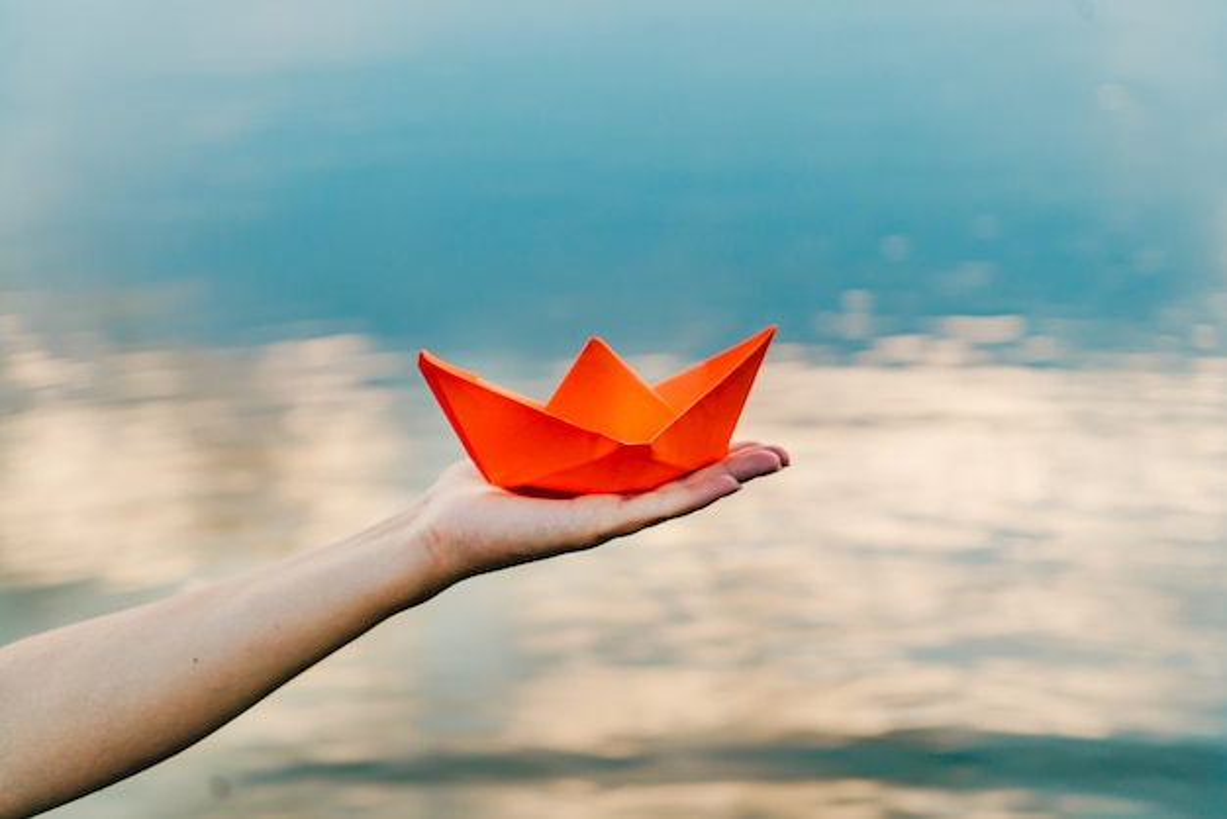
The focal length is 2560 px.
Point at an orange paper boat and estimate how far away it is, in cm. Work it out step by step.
Location: (598, 422)
Edge pixels: (457, 433), (739, 410)
Apparent size = sqrt((739 - 457)^2 + (433 - 410)^2) = 283 px
Real size: about 13.5 cm
Distance from the camera = focal length * real size / apparent size = 2560 * 13.5 / 283 = 122.1 cm
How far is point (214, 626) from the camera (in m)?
1.196
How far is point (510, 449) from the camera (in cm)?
121.5
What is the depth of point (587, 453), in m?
1.215
